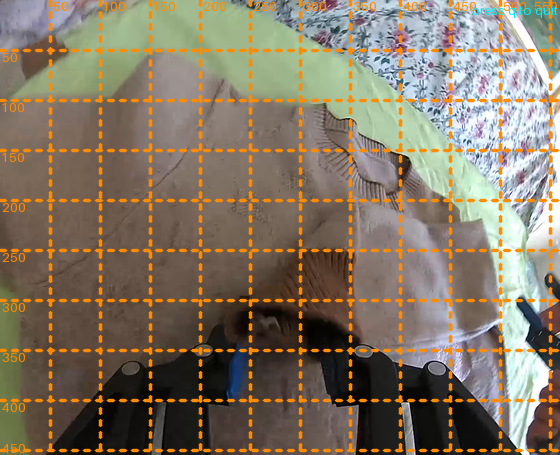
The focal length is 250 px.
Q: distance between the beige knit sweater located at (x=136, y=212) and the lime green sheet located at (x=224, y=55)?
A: 226 mm
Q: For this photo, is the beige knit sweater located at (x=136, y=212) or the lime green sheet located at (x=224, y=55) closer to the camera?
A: the beige knit sweater
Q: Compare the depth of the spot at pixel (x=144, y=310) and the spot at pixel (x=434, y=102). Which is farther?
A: the spot at pixel (x=434, y=102)
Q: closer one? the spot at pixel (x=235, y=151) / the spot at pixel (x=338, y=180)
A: the spot at pixel (x=235, y=151)
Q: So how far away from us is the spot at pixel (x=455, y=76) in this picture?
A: 331 mm
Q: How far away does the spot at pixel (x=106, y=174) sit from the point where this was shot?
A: 107 mm
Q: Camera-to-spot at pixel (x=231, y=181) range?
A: 155 mm
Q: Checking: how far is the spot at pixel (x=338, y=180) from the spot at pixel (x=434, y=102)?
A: 382 mm
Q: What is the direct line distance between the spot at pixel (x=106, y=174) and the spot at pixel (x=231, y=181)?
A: 78 mm
